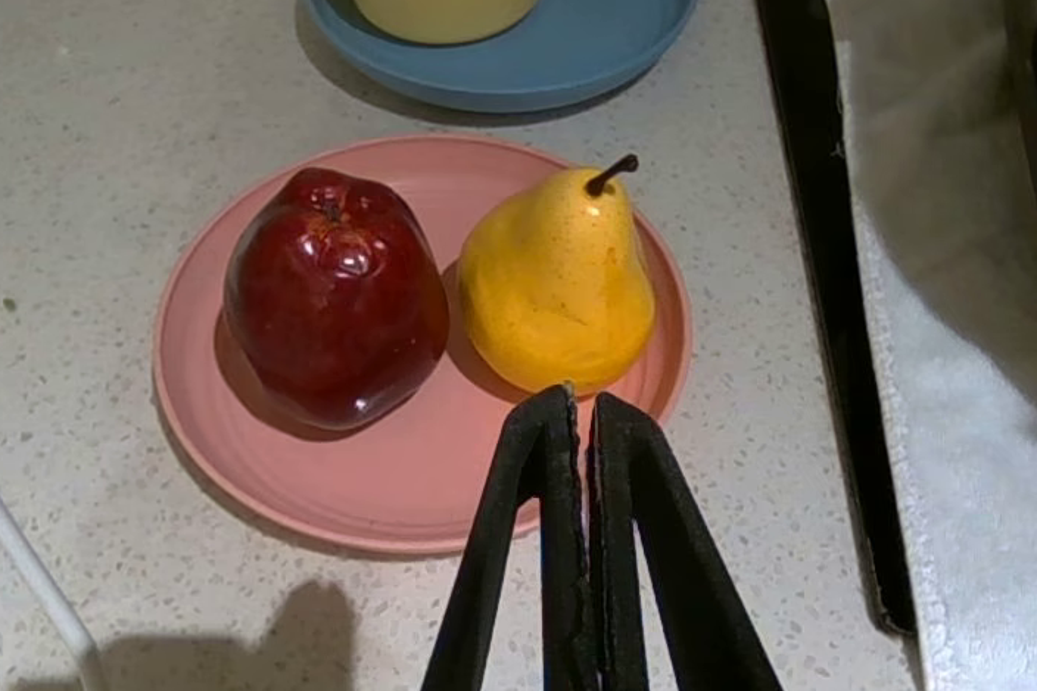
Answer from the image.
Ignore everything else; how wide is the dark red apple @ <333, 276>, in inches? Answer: Approx. 2.6 in
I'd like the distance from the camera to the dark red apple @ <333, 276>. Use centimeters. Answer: Approx. 27.8 cm
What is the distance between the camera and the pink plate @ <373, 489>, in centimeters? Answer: Approx. 32.3 cm
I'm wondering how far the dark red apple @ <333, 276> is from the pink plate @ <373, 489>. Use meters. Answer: Approx. 0.078 m
